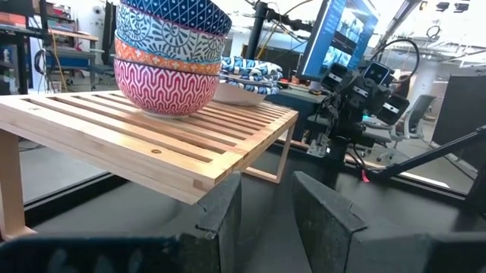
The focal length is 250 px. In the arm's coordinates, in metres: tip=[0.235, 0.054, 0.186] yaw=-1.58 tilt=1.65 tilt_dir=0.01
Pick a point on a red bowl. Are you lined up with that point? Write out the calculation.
Red bowl: pixel (171, 93)
Spot straight below the gripper: (252, 243)
Error right in the picture: about -0.091 m
Error up in the picture: about 0.160 m
Picture right, in the arm's axes = (cos(yaw), sin(yaw)) = (cos(-1.58), sin(-1.58)) = (-0.009, -1.000)
Picture up, in the arm's axes = (-sin(yaw), cos(yaw)) = (1.000, -0.009)
Move = error right * picture right + error up * picture up = -0.091 * (-0.009, -1.000) + 0.160 * (1.000, -0.009) = (0.161, 0.090) m
Target = tip + move = (0.235, 0.054) + (0.161, 0.090) = (0.396, 0.144) m
Length of the move = sqrt(0.161^2 + 0.090^2) = 0.184 m
Lined up (within 0.02 m)? 0.184 >= 0.02, so no
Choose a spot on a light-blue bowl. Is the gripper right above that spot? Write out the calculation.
Light-blue bowl: pixel (154, 35)
Spot straight below the gripper: (252, 243)
Error right in the picture: about -0.111 m
Error up in the picture: about 0.149 m
Picture right, in the arm's axes = (cos(yaw), sin(yaw)) = (cos(-1.58), sin(-1.58)) = (-0.009, -1.000)
Picture up, in the arm's axes = (-sin(yaw), cos(yaw)) = (1.000, -0.009)
Move = error right * picture right + error up * picture up = -0.111 * (-0.009, -1.000) + 0.149 * (1.000, -0.009) = (0.150, 0.110) m
Target = tip + move = (0.235, 0.054) + (0.150, 0.110) = (0.385, 0.164) m
Length of the move = sqrt(0.150^2 + 0.110^2) = 0.186 m
Lined up (within 0.02 m)? 0.186 >= 0.02, so no
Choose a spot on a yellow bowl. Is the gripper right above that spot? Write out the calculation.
Yellow bowl: pixel (129, 53)
Spot straight below the gripper: (252, 243)
Error right in the picture: about -0.138 m
Error up in the picture: about 0.161 m
Picture right, in the arm's axes = (cos(yaw), sin(yaw)) = (cos(-1.58), sin(-1.58)) = (-0.009, -1.000)
Picture up, in the arm's axes = (-sin(yaw), cos(yaw)) = (1.000, -0.009)
Move = error right * picture right + error up * picture up = -0.138 * (-0.009, -1.000) + 0.161 * (1.000, -0.009) = (0.162, 0.137) m
Target = tip + move = (0.235, 0.054) + (0.162, 0.137) = (0.397, 0.191) m
Length of the move = sqrt(0.162^2 + 0.137^2) = 0.212 m
Lined up (within 0.02 m)? 0.212 >= 0.02, so no
